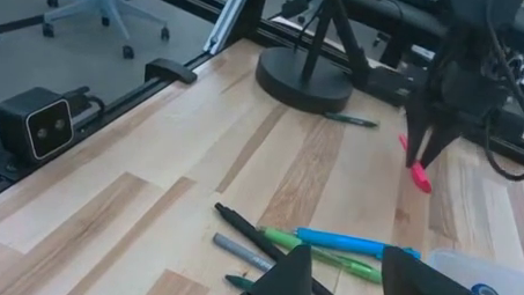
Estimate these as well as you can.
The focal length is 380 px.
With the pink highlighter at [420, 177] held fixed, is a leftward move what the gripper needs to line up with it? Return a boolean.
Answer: False
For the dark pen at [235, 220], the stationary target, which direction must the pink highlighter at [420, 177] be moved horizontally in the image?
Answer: Left
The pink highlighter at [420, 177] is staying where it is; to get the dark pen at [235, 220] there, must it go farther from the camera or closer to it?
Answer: Farther
